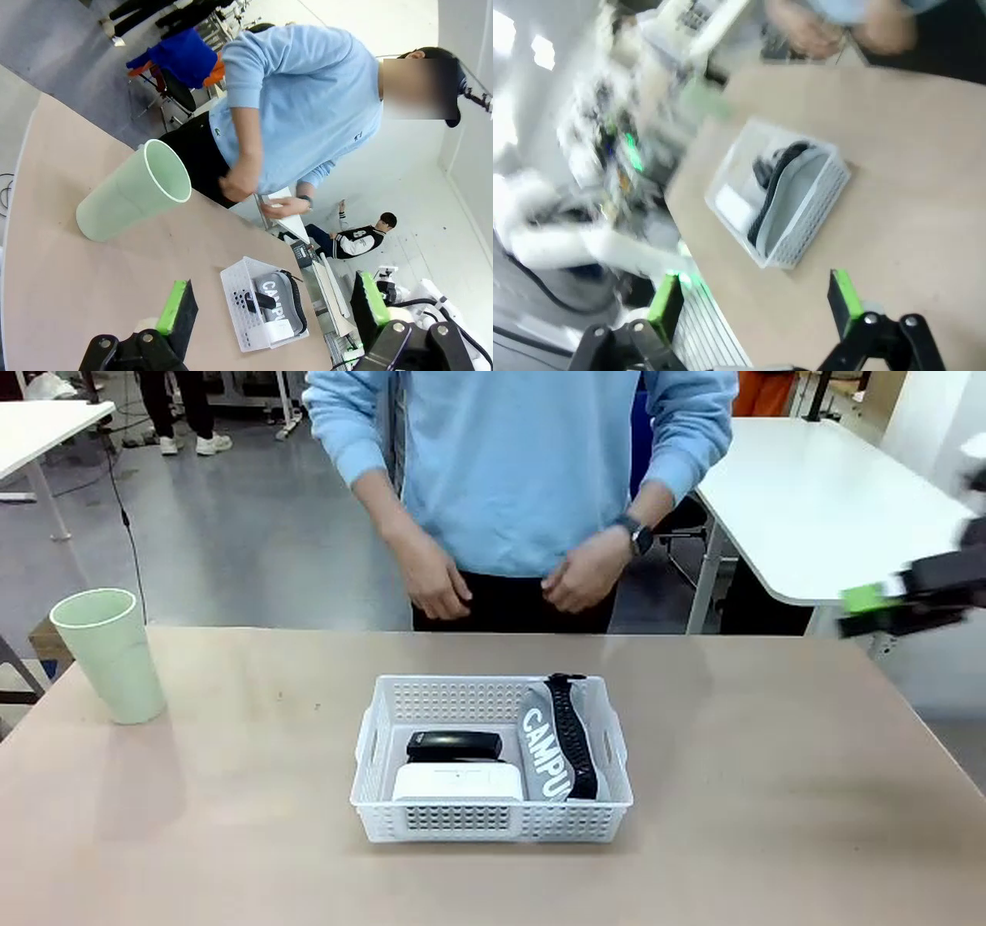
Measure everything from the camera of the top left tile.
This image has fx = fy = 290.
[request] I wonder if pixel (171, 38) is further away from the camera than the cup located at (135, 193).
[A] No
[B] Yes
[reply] [B] Yes
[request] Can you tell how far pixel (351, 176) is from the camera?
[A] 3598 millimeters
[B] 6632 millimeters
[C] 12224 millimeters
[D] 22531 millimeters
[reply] [A] 3598 millimeters
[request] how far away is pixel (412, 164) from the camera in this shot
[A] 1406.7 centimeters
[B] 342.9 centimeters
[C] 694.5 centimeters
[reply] [B] 342.9 centimeters
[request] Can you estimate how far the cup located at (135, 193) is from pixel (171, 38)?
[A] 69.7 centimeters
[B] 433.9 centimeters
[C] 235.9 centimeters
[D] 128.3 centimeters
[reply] [C] 235.9 centimeters
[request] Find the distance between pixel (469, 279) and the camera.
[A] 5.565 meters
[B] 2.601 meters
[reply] [B] 2.601 meters
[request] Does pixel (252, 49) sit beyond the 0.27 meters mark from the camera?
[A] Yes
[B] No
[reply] [A] Yes
